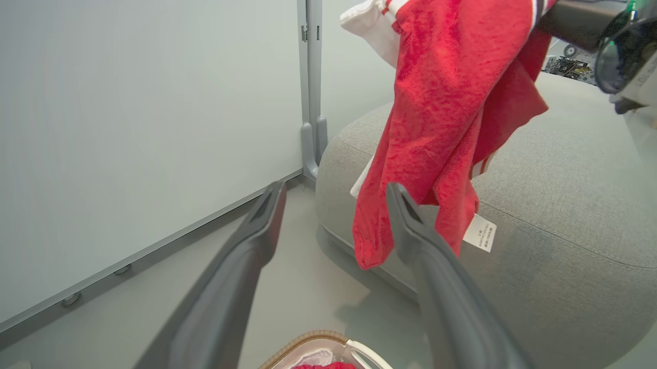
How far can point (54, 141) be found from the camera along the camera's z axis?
0.380 meters

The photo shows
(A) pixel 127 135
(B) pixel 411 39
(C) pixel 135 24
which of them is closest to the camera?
(B) pixel 411 39

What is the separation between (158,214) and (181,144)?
0.175 meters

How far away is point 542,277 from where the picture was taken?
0.311m

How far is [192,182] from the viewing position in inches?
23.29

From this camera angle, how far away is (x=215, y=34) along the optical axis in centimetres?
49.7

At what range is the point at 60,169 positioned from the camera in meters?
0.400

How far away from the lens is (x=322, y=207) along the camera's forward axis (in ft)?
1.854

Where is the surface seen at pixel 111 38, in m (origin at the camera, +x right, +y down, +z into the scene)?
(-0.351, -0.223, 0.383)

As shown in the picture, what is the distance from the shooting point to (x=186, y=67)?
1.584ft

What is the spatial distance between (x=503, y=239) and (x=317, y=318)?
392 mm

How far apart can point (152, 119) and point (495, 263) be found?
63.6 centimetres

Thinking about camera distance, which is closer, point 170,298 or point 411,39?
point 411,39

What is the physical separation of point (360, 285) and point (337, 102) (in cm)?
58.4

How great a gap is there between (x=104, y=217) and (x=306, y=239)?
17.98 inches

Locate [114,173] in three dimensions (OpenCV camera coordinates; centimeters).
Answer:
(-41.2, -0.3, 46.4)

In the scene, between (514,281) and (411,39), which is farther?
(514,281)

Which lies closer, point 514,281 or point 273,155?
point 514,281

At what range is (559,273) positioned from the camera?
30.0 cm

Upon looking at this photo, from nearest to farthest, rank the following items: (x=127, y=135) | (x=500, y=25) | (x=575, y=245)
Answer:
(x=500, y=25)
(x=575, y=245)
(x=127, y=135)

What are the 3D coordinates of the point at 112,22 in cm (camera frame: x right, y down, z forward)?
(-34.4, -24.4, 37.5)

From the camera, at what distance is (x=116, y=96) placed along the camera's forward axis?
420 millimetres

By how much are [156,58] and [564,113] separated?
860 millimetres
